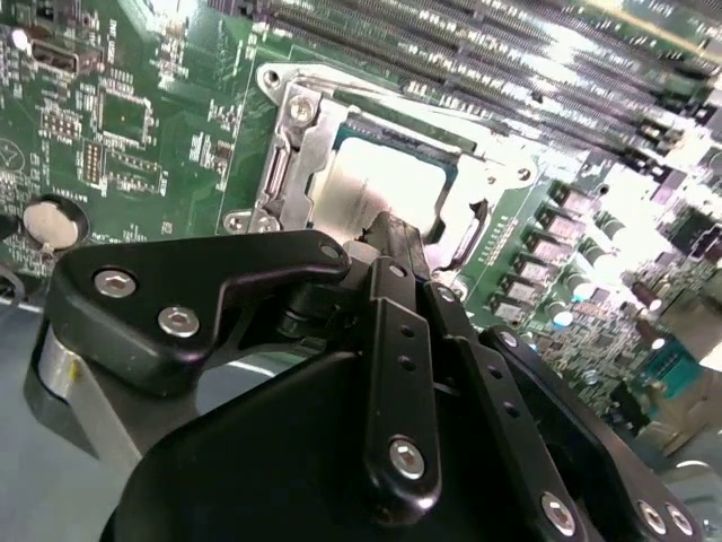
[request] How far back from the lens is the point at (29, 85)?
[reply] 15.0 cm
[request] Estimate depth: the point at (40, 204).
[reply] 16.6 cm
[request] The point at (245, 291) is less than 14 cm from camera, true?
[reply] yes
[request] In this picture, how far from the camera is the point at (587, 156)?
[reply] 16.0 cm
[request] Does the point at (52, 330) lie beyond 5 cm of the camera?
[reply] yes
